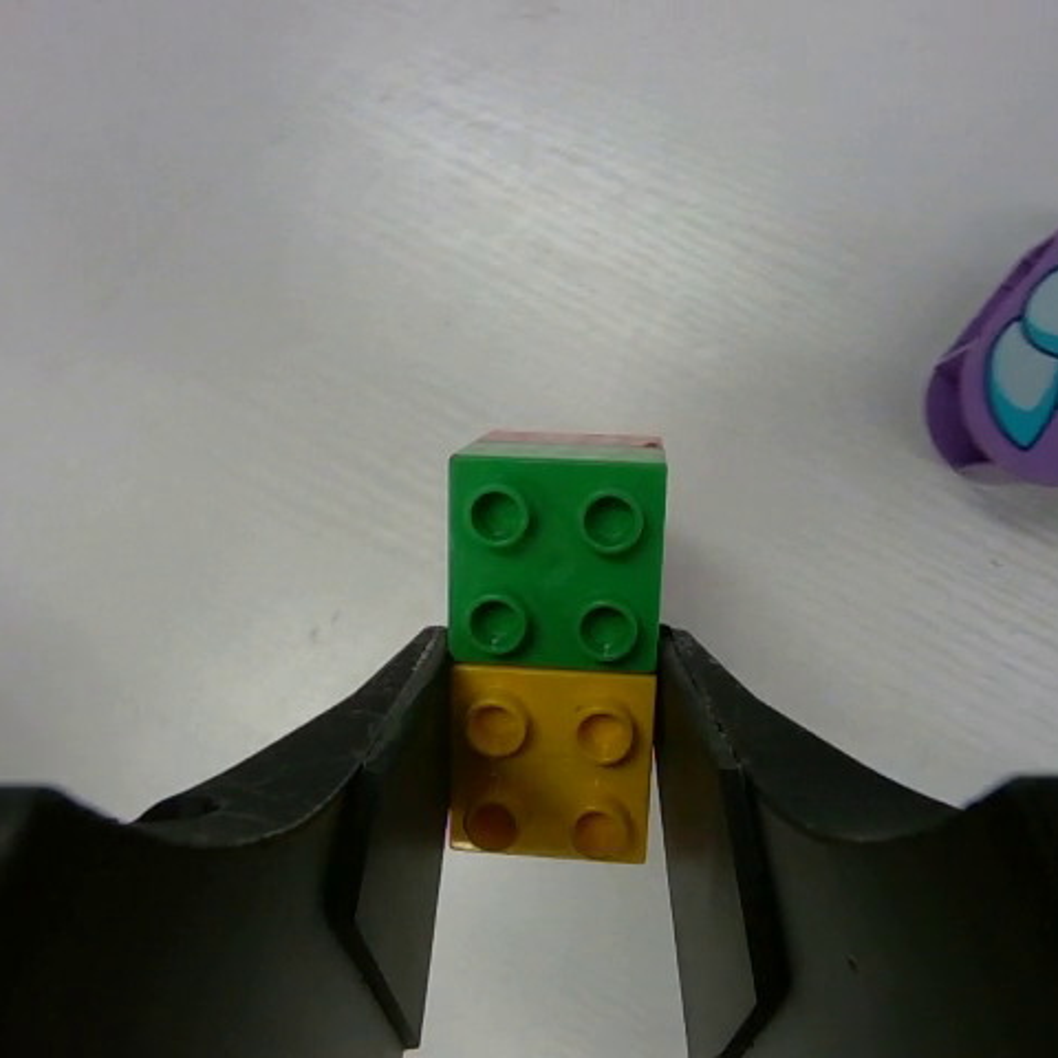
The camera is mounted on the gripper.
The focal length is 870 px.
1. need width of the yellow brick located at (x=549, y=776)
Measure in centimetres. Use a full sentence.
The span of the yellow brick located at (x=549, y=776) from edge to edge is 3.0 cm.
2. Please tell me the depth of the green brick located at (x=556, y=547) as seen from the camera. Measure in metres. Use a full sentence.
In this image, the depth of the green brick located at (x=556, y=547) is roughly 0.127 m.
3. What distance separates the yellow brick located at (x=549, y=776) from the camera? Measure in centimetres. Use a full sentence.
The distance from the camera to the yellow brick located at (x=549, y=776) is 13.2 cm.
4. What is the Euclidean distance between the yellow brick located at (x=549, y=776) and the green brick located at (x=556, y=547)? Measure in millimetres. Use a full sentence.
From the yellow brick located at (x=549, y=776) to the green brick located at (x=556, y=547) it is 35 mm.
